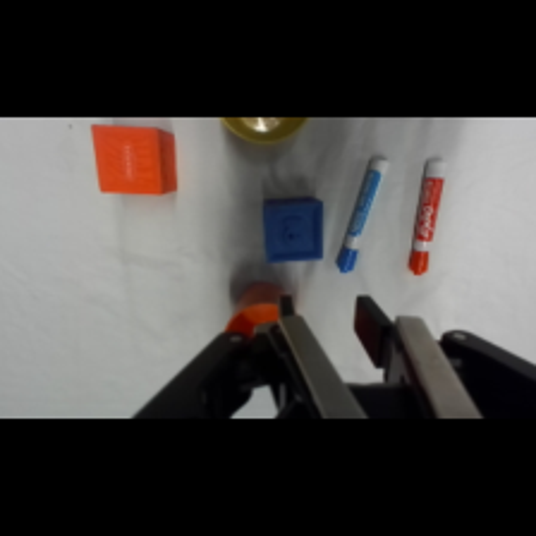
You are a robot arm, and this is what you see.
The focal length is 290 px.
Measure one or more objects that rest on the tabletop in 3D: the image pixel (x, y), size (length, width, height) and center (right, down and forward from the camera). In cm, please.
orange cube: [130, 159]; [5.9, 5.6, 5.2]; [-12.2, -10.2, 28.3] cm

